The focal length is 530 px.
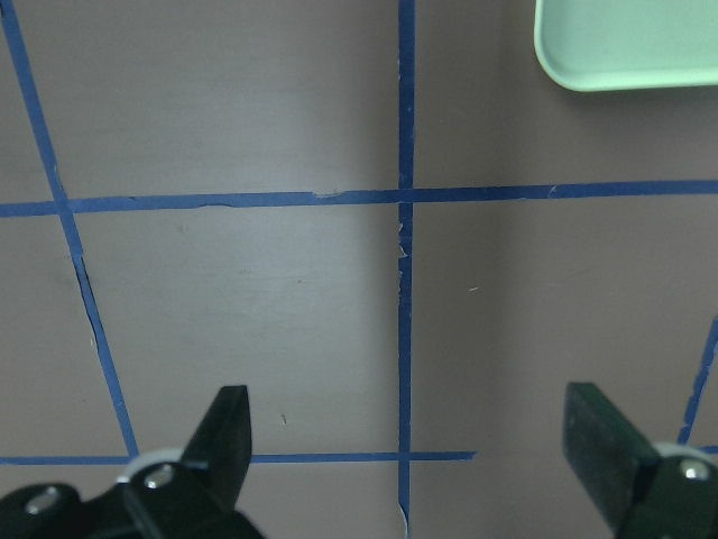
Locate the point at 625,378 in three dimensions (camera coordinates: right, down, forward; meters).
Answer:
(0.207, 0.089, 0.421)

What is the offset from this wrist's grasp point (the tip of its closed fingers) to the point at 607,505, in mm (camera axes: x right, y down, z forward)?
(42, 15, -42)

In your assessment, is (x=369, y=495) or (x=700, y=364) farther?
(x=369, y=495)

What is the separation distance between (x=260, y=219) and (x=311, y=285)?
0.200ft

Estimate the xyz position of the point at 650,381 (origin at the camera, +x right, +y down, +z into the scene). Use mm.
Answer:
(227, 91, 422)

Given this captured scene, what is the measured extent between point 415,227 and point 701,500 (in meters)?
0.287

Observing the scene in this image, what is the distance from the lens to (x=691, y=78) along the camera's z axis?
0.315 metres

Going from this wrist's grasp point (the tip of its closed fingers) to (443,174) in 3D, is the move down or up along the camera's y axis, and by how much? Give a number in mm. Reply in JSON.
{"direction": "up", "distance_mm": 101}

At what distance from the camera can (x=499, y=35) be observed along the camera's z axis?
31.5 cm

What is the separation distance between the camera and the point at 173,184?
14.01 inches

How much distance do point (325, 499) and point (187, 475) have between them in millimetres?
417

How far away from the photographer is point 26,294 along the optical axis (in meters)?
0.393

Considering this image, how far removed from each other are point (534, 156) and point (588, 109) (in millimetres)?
43

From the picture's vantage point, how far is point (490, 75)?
325 mm

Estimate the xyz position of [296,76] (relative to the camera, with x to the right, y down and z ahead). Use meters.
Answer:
(-0.044, -0.119, 0.326)

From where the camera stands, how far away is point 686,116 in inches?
13.15

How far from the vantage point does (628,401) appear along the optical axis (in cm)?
43.1

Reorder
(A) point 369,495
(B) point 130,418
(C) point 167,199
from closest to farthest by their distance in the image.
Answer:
(C) point 167,199 < (B) point 130,418 < (A) point 369,495

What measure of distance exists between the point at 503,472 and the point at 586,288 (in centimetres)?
18.9

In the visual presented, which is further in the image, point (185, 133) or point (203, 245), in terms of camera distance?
point (203, 245)

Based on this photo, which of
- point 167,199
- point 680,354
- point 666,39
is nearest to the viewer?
point 666,39

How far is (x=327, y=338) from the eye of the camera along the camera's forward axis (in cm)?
40.6

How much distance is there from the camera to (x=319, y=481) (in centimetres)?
47.1

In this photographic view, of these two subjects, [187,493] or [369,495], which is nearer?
[187,493]

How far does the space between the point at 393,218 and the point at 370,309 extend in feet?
0.242

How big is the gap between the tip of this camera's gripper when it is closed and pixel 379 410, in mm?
288

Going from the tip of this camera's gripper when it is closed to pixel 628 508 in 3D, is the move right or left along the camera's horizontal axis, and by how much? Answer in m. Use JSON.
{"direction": "right", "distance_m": 0.039}
